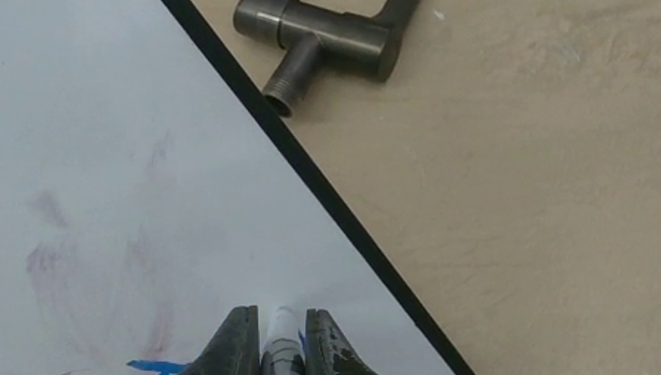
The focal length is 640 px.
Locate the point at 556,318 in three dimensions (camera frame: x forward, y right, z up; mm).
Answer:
(283, 98, -57)

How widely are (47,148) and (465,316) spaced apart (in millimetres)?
212

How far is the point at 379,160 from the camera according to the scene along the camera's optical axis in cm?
32.2

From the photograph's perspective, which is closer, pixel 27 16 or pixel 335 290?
pixel 27 16

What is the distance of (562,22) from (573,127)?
0.06m

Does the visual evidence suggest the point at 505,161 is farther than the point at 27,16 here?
Yes

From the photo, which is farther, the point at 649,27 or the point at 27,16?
the point at 649,27

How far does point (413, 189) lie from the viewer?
31.3 centimetres

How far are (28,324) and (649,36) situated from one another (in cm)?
30.2

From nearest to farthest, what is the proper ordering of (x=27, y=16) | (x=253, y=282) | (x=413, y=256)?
(x=27, y=16) → (x=253, y=282) → (x=413, y=256)

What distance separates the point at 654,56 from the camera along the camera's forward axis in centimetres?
31.3

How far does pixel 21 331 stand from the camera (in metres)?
0.13

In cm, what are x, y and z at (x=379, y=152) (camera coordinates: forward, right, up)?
(32.3, 2.4, 1.7)

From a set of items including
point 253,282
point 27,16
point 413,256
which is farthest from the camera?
point 413,256

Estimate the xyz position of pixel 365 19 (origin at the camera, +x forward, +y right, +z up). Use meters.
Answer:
(0.321, 0.016, 0.082)

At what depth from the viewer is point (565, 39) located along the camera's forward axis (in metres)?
0.33

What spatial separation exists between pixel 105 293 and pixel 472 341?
0.19 metres

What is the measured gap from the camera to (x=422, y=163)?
31.7cm

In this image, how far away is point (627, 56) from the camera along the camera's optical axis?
0.32 m

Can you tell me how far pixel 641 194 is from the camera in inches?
11.56

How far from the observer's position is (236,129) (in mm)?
142

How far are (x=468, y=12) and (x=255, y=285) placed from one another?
236 mm
